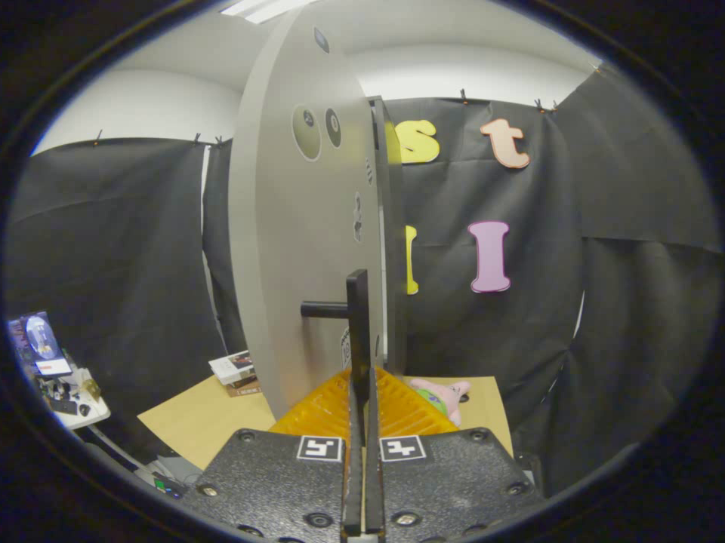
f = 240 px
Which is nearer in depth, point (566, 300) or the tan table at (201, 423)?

The tan table at (201, 423).

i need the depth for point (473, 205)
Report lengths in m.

~0.840 meters.

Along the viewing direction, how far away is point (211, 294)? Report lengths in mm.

~1138 millimeters.

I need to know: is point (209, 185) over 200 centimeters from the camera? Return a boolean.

False

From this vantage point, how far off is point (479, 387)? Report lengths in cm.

~76.0 centimeters.

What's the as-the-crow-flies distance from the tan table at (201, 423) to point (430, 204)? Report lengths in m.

~1.254 meters.

